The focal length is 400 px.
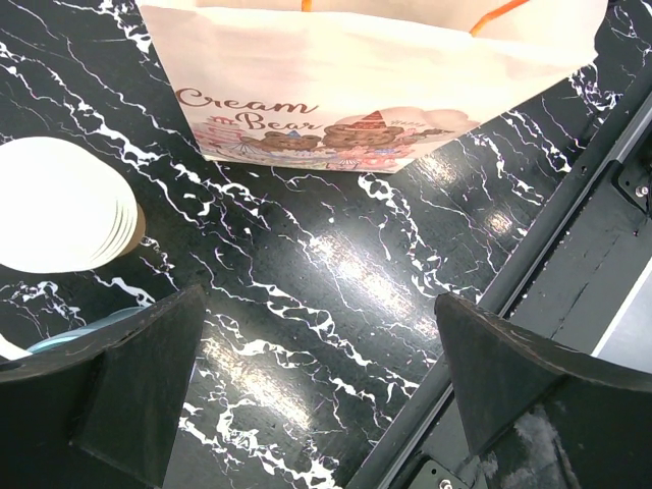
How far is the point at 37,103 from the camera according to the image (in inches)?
14.98

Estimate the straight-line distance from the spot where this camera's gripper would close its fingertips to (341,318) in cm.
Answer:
29.1

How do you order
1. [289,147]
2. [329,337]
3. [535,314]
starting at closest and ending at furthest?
[289,147], [329,337], [535,314]

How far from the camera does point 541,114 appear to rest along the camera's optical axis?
495 millimetres

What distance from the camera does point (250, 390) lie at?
412 mm

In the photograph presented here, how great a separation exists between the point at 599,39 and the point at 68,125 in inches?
25.35

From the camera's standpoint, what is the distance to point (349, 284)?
1.434 ft

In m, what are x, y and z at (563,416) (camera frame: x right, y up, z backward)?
(0.044, -0.031, -0.073)

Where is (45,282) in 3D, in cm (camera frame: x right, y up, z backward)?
(-27.0, -3.3, -37.7)

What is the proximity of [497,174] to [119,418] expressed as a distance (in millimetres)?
483

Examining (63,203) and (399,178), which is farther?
(399,178)

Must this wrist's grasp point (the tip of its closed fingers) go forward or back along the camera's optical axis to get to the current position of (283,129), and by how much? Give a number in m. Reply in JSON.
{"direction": "forward", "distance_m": 0.131}

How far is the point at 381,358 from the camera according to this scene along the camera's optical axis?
44.2 cm

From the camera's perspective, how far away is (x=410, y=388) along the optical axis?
0.447 meters

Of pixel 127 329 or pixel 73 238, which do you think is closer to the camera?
pixel 127 329

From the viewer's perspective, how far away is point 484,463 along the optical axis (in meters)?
0.109

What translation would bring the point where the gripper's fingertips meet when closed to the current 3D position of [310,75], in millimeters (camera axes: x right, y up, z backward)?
(-7, 106, -49)

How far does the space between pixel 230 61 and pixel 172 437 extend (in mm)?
160

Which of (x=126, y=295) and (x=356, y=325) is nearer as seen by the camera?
(x=126, y=295)

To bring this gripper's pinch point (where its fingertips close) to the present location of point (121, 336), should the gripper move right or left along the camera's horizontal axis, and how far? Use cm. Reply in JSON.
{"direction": "left", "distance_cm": 4.7}

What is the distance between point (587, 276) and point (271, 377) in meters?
0.407

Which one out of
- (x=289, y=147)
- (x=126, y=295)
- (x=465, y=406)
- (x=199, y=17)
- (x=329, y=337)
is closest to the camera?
(x=465, y=406)

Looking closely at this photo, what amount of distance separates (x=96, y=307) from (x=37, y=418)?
0.371 meters

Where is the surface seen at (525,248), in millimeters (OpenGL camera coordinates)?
(242, 0, -484)

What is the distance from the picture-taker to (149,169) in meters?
0.399

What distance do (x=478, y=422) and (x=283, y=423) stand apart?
34.6cm

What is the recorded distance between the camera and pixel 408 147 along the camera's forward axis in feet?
1.073
